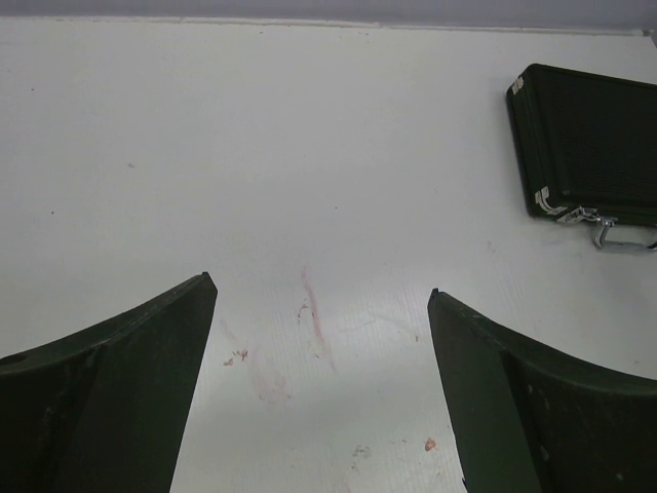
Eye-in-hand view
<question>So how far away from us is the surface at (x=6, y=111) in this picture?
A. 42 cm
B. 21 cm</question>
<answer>A.</answer>
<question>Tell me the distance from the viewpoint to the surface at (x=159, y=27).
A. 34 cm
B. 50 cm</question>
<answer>B.</answer>
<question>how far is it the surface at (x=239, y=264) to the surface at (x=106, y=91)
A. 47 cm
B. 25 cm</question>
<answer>B.</answer>
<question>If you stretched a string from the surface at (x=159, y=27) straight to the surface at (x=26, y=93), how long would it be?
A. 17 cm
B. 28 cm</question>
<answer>A.</answer>
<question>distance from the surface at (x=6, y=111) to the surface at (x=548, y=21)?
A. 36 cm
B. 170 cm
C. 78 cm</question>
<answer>C.</answer>
